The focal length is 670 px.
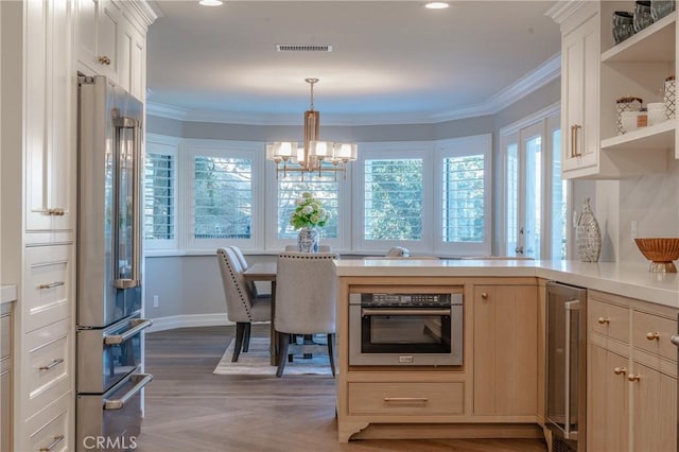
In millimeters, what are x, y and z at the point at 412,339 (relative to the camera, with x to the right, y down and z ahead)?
(387, 602, 3580)

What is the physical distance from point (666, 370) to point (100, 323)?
220 cm

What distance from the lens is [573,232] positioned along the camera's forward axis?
508 cm

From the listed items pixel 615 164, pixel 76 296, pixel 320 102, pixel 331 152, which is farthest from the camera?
pixel 320 102

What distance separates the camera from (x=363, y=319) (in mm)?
3561

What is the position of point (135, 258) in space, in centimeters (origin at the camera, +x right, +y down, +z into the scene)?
(-97, 15, 320)

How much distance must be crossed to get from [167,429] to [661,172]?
305 centimetres

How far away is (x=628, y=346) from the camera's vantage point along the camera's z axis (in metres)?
2.52

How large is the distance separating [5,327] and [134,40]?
6.86ft

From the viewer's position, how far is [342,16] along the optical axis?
4172mm

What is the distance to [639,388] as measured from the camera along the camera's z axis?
2428 millimetres

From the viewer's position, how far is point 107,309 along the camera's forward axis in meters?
2.91

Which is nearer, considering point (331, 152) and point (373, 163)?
point (331, 152)

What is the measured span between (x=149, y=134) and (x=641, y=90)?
208 inches

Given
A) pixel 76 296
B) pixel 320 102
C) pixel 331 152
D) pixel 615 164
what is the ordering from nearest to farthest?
pixel 76 296 → pixel 615 164 → pixel 331 152 → pixel 320 102

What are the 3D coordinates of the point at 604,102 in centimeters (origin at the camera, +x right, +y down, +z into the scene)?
(141, -66, 357)

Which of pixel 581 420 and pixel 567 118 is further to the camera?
pixel 567 118

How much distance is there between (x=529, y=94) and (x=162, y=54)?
3.23 m

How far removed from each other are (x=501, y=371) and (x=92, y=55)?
256 centimetres

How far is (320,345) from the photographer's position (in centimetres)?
548

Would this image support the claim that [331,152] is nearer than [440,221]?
Yes

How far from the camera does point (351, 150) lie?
19.8ft

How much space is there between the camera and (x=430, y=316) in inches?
141
